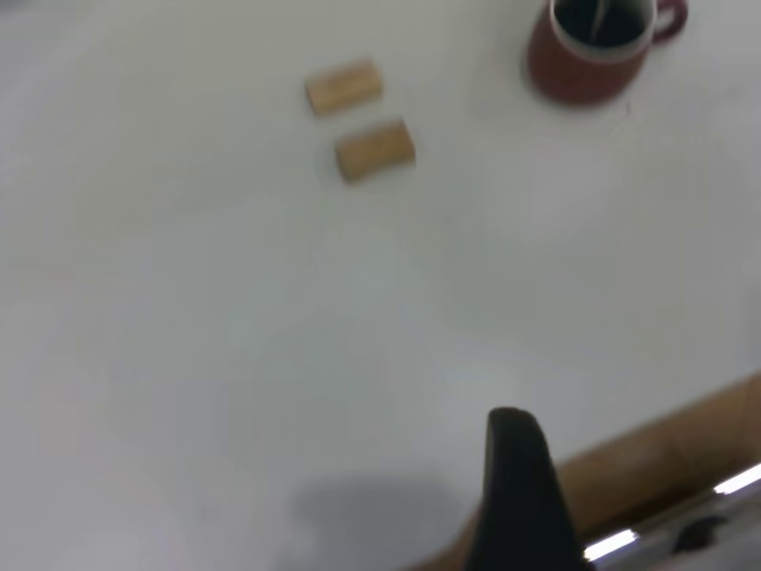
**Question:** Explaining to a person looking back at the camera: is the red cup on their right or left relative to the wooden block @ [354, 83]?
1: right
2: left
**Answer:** 2

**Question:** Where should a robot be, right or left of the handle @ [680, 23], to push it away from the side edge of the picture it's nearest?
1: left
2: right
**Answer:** 2

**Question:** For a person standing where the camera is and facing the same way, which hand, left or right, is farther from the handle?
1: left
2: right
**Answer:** 1

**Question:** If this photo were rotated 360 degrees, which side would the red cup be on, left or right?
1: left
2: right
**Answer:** 2

